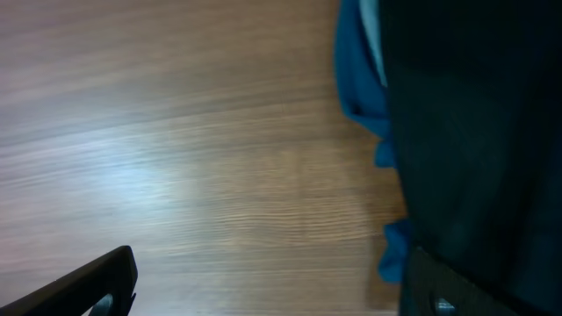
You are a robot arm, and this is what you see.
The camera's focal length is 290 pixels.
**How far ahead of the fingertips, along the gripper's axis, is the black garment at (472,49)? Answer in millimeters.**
137 mm

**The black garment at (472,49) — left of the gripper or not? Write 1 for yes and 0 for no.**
0

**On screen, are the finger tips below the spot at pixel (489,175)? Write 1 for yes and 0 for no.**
1

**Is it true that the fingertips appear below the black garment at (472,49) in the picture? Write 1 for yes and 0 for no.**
1

